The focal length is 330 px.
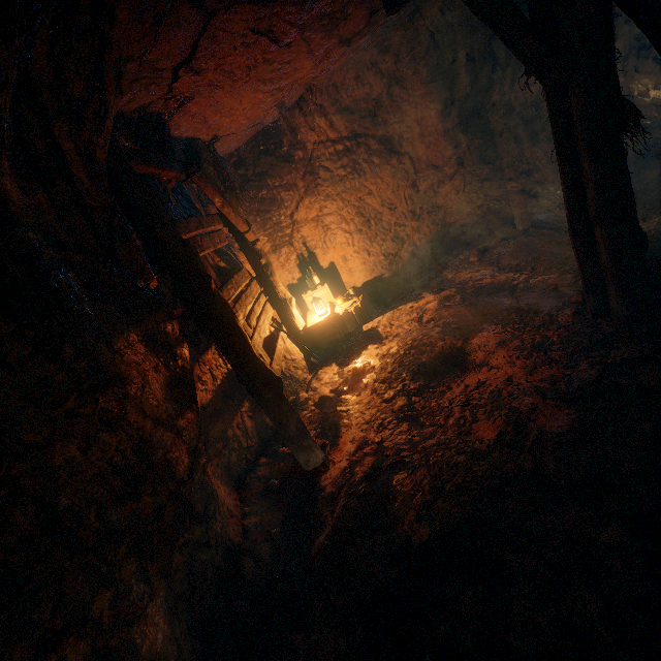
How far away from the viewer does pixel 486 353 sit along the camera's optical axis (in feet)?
14.9

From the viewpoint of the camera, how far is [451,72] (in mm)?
6816

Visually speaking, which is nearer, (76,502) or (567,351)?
(76,502)

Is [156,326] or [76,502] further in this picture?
[156,326]

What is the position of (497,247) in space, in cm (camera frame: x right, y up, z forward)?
(386, 192, 765)

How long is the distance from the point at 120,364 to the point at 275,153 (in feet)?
21.3

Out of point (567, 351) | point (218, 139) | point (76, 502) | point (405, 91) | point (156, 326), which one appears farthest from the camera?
point (405, 91)

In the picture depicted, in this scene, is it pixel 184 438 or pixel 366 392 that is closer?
pixel 184 438

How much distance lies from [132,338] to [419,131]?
7.27 meters

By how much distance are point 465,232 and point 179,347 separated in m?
7.75

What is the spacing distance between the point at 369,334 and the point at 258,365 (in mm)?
3212

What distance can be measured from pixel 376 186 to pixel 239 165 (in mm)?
3182

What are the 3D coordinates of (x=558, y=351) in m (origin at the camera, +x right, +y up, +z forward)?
(2.73, -0.25, 3.96)

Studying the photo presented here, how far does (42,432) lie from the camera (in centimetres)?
207

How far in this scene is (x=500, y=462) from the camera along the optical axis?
120 inches

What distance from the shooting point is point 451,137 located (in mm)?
7320

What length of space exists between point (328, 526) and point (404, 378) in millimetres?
2281

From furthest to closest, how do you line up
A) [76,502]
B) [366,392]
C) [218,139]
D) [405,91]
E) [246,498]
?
[405,91] → [218,139] → [366,392] → [246,498] → [76,502]

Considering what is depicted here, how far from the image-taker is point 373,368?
17.7 feet

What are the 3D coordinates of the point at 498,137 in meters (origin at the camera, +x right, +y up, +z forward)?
(3.62, 4.15, 7.12)

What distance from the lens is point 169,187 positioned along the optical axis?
4641 mm

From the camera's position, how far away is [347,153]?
7.24 metres

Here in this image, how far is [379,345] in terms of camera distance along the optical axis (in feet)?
19.1
